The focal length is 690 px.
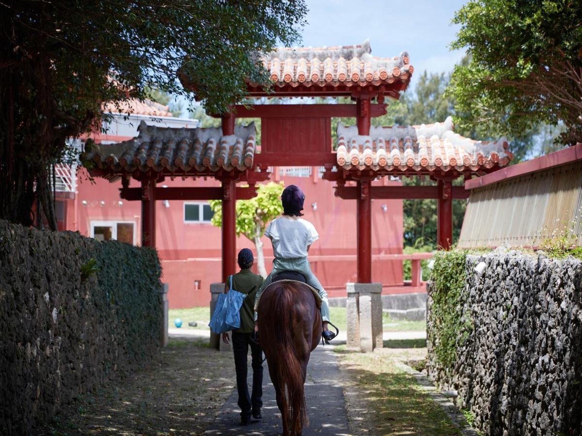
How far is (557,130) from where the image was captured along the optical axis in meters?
44.8

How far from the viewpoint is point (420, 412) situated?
28.1ft

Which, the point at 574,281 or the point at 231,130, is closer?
the point at 574,281

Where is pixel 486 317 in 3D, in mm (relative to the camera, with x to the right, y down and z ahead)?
(2136, 1082, 7492)

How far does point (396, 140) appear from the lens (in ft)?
50.0

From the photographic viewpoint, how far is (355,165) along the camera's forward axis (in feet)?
46.7

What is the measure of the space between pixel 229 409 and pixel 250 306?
166cm

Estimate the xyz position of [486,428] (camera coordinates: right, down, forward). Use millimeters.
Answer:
(2019, 2179, 7082)

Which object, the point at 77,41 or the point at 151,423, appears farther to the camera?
the point at 77,41

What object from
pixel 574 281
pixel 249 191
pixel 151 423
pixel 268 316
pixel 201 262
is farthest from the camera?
pixel 201 262

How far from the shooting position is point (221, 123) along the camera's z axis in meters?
15.1

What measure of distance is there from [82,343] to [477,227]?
5775 millimetres

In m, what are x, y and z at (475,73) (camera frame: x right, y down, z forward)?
(3.79, -2.98, 14.13)

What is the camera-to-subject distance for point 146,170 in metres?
14.2

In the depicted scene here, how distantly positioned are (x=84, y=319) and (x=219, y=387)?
2722 mm

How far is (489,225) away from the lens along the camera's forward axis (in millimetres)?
9555

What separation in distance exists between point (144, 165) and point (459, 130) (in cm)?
1904

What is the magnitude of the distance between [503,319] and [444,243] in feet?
27.6

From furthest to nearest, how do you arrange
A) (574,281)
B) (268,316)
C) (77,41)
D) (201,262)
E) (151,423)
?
(201,262) > (77,41) > (151,423) > (268,316) > (574,281)

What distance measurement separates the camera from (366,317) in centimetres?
1515

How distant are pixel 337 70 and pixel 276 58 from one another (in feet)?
4.91

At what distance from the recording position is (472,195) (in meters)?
10.8

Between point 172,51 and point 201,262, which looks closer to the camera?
point 172,51
